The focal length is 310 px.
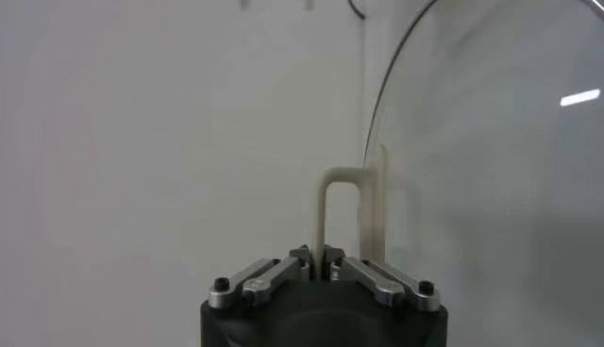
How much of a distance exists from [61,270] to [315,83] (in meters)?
0.564

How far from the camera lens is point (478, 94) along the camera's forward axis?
236 millimetres

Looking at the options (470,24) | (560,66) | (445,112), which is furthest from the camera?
(445,112)

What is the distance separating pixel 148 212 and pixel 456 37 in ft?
1.748

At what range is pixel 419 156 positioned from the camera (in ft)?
1.091

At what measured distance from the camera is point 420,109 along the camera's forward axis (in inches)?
13.16

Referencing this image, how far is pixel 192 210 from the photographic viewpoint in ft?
1.820

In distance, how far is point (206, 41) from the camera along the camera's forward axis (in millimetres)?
582

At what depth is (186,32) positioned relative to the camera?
582mm

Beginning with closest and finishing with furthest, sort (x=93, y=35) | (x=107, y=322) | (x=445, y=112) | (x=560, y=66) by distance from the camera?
(x=560, y=66) < (x=445, y=112) < (x=107, y=322) < (x=93, y=35)

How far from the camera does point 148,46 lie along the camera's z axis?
22.75 inches

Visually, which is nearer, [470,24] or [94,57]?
[470,24]

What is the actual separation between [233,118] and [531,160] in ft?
1.571

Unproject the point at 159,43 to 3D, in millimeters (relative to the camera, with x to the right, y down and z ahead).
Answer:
(-270, -245, 579)

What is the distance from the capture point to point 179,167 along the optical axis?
0.560m

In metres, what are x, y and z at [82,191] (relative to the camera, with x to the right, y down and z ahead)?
(-0.397, 0.031, 0.552)

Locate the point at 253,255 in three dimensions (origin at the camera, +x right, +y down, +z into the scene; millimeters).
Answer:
(-89, 143, 553)

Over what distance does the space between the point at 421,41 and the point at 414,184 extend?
0.515 ft

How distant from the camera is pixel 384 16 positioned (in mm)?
471

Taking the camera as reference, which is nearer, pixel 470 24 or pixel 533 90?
pixel 533 90

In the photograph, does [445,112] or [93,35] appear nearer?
[445,112]

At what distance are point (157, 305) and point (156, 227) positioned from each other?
0.136 metres

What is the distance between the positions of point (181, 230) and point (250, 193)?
138 millimetres
